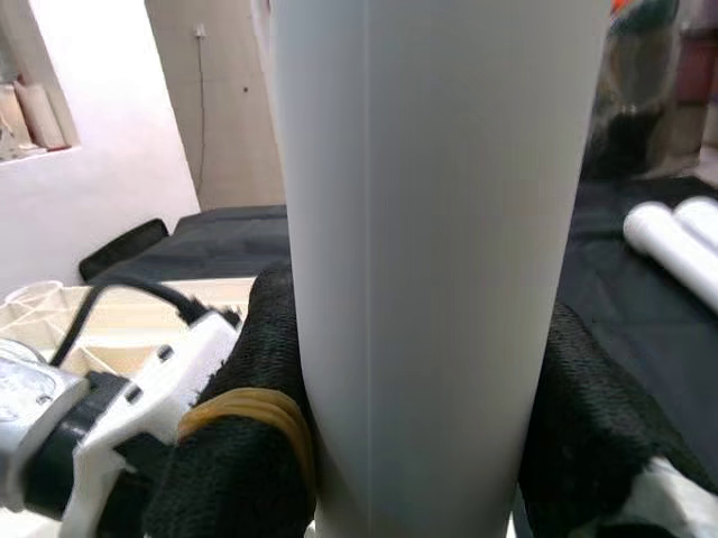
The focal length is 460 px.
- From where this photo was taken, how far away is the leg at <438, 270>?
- about 5.7 cm
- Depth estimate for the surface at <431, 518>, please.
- about 6.2 cm
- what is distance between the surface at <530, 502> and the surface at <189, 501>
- about 4.8 cm
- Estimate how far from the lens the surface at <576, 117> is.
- about 5.8 cm
